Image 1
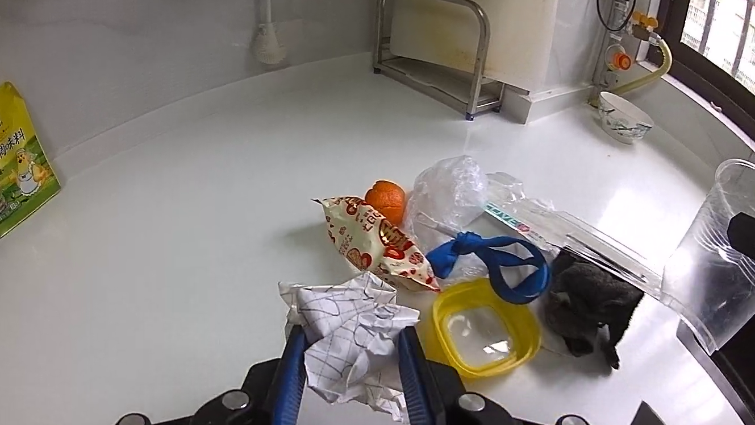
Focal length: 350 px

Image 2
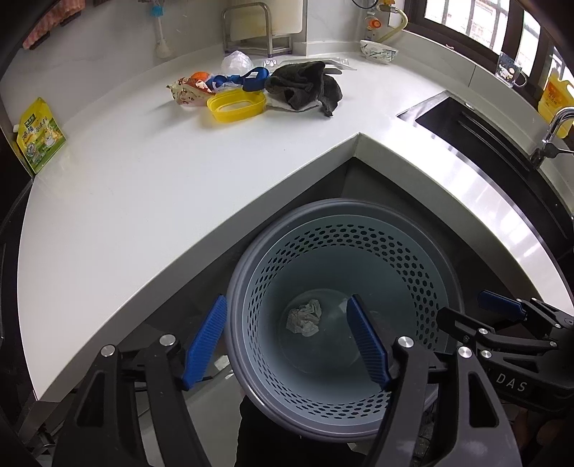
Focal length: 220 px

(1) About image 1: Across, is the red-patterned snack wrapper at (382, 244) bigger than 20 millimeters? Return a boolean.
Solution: true
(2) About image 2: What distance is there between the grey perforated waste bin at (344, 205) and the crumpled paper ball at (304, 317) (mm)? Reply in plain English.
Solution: approx 244 millimeters
